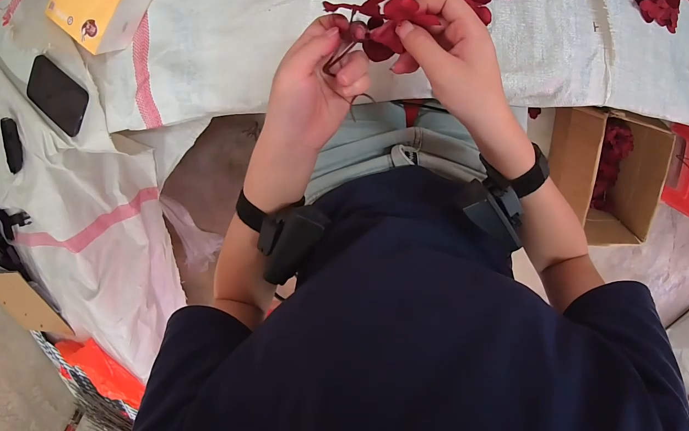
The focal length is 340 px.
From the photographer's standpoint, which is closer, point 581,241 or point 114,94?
point 581,241

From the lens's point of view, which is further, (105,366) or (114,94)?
(105,366)

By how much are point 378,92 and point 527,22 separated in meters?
0.195

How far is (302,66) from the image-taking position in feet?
0.716

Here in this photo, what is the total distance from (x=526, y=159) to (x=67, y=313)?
3.221ft

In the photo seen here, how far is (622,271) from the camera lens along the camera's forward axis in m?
1.044

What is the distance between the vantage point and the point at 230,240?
0.304m

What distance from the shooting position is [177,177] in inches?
43.21

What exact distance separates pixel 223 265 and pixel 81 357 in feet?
2.370

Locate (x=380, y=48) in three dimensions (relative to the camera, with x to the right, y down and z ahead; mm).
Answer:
(27, -133, 245)

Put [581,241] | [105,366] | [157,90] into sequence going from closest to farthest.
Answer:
[581,241] < [157,90] < [105,366]

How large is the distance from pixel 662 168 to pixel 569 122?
353 millimetres

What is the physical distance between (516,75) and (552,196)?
147 mm

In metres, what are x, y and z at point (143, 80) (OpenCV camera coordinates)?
(-0.258, -0.174, 0.351)

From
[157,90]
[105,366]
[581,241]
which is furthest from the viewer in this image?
[105,366]

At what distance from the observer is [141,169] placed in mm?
609

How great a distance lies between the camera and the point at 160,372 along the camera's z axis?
0.195 meters

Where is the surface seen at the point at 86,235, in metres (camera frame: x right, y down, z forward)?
(-0.523, 0.036, 0.533)

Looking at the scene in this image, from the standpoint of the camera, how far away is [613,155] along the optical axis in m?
0.840

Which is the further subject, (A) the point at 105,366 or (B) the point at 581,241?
(A) the point at 105,366

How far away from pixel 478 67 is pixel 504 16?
0.180 meters

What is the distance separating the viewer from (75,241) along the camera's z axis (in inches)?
19.94

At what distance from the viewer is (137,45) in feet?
1.099
